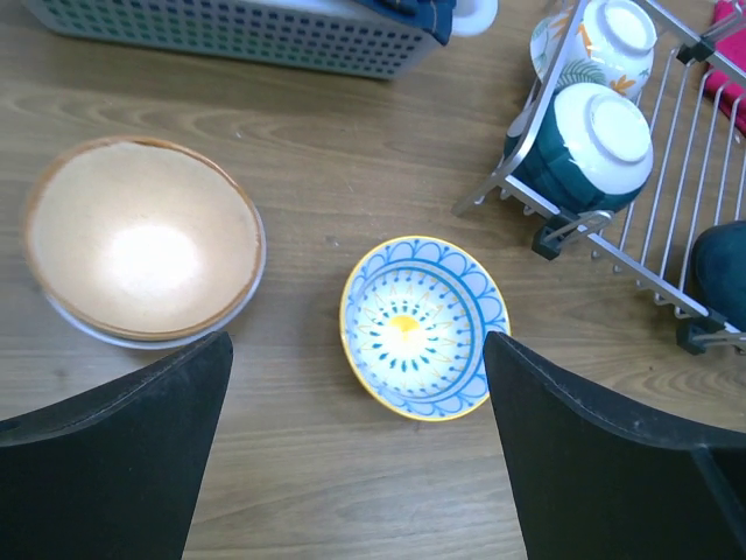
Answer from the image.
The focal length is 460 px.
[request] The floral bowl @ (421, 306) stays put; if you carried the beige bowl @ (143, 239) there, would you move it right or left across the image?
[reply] right
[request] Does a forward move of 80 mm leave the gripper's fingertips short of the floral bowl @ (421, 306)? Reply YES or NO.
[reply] YES
